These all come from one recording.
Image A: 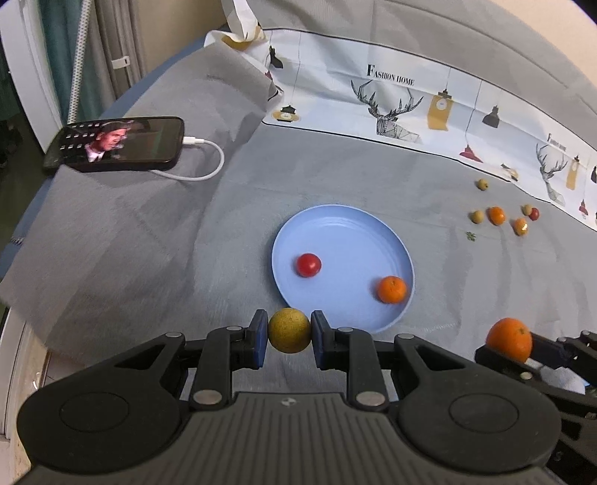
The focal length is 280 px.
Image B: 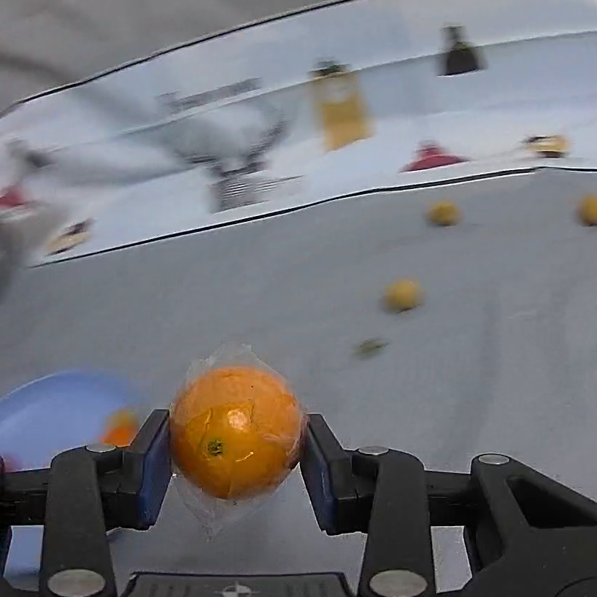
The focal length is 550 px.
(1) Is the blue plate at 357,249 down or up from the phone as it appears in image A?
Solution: down
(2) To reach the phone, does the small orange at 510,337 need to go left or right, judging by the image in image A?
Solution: left
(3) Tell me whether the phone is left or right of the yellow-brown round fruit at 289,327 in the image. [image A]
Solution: left
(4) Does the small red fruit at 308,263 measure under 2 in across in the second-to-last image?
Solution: yes
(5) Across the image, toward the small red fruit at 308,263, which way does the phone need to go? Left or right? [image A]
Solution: right
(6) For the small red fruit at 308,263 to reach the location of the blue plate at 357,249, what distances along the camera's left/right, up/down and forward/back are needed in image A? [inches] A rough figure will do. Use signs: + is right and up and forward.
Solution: +3, +1, +2
